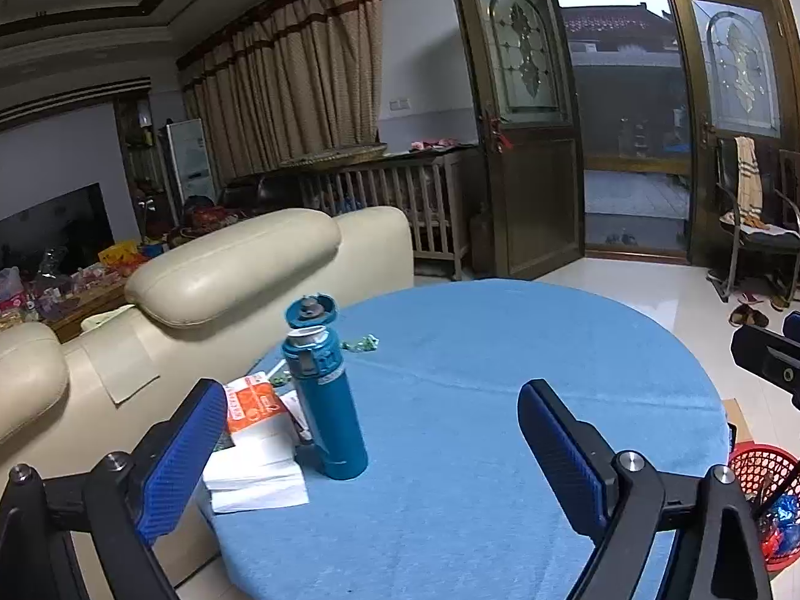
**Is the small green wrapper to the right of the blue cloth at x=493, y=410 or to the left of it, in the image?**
Left.

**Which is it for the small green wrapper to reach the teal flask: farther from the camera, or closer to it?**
Closer.

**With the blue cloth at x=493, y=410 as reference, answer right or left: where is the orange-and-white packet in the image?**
Left.

